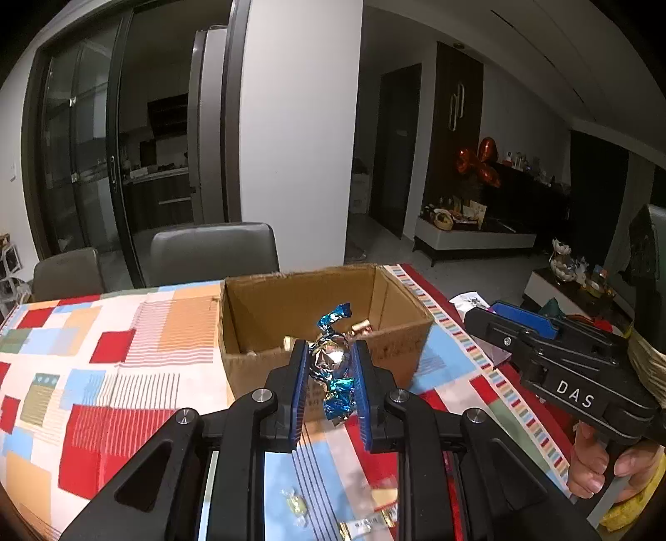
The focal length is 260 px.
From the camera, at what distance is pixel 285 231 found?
1384 mm

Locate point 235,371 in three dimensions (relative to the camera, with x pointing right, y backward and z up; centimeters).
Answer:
(-8.8, -21.6, -8.1)

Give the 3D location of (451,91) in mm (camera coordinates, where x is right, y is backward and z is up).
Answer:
(1176, -1752, 1860)

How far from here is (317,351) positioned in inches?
4.93

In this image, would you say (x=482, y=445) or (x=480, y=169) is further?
(x=480, y=169)

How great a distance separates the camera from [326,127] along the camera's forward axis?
44.63 inches

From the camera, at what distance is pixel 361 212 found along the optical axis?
358.1 centimetres

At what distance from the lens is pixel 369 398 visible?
3.17 inches

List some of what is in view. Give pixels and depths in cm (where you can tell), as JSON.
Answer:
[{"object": "pale candy", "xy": [296, 504]}, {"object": "patchwork cloth", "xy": [104, 375]}, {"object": "open cardboard box", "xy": [246, 366], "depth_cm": 21.6}]

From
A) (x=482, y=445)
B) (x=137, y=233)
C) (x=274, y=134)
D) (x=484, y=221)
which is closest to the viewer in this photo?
(x=482, y=445)

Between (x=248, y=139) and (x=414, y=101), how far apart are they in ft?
6.900

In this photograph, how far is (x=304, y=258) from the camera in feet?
4.939

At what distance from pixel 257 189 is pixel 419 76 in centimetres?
225.1

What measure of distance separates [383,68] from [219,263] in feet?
11.282

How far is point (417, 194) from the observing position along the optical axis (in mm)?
2450

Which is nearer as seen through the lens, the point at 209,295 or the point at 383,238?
the point at 209,295

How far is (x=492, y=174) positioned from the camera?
2.008 meters

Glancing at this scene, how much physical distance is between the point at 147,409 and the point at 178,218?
3218 millimetres
